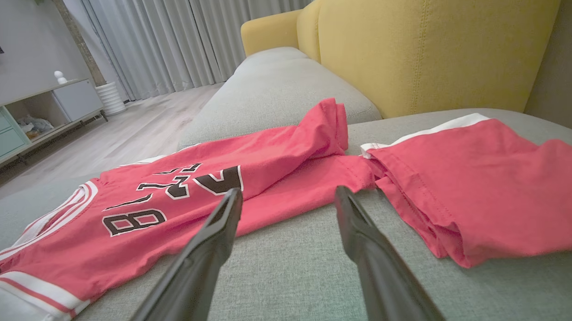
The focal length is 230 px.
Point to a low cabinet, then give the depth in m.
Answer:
(34,112), 2.033 m

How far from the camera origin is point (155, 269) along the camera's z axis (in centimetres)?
18.3

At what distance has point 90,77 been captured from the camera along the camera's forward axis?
2.71m

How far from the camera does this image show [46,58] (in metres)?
2.28

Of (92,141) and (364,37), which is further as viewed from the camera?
(92,141)

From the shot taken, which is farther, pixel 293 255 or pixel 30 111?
pixel 30 111

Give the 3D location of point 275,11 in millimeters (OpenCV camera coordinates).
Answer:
(-145, -1988, 3153)

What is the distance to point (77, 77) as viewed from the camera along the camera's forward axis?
263.5cm

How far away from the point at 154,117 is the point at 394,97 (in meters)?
2.41

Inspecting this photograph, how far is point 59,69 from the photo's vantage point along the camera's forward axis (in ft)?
7.92

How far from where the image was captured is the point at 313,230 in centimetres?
19.2

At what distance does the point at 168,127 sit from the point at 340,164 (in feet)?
6.49

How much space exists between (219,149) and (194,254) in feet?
1.00

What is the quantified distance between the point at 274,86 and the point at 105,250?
0.70 m

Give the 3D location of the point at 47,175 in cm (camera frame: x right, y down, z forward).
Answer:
(-161.3, 10.2, 147.8)

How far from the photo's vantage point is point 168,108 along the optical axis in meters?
2.57

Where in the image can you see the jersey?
[276, 167]

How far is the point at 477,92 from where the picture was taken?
0.48 m

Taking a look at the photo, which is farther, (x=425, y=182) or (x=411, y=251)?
(x=425, y=182)
